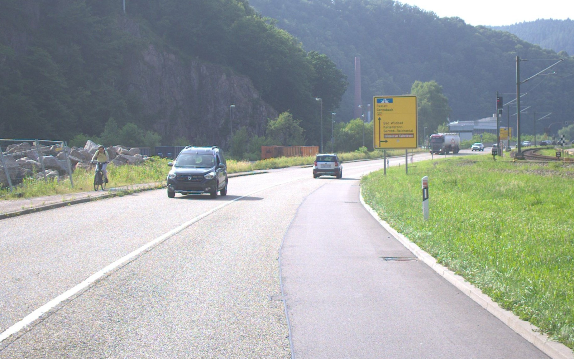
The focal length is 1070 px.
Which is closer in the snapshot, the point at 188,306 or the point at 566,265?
the point at 188,306

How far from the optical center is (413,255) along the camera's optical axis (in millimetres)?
17257

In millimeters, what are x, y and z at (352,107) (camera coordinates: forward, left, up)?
(60688, -3744, 4069)

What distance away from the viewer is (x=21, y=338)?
9.06 metres

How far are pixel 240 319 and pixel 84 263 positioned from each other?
5.44 metres

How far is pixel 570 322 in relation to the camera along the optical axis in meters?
8.89

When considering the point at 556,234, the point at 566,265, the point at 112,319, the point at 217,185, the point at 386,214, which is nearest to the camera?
the point at 112,319

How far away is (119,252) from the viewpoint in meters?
17.0

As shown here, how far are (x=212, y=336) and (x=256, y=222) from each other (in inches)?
624

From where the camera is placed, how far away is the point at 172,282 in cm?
1322

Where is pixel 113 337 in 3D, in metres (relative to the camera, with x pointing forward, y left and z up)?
(9.29, 1.51, -1.36)

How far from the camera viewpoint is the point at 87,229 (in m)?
21.8

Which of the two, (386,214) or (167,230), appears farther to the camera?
(386,214)

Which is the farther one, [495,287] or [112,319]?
[495,287]

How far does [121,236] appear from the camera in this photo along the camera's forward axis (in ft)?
66.0

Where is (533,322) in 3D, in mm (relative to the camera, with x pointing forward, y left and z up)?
(9446, -2177, -1257)

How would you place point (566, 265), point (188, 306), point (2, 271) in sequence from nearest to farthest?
point (188, 306)
point (566, 265)
point (2, 271)

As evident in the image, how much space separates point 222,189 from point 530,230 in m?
20.4

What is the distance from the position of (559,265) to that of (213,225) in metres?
12.1

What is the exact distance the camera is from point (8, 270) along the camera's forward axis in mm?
14135

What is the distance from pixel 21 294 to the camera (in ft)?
39.0

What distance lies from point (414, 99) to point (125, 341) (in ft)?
172

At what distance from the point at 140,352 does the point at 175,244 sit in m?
10.2
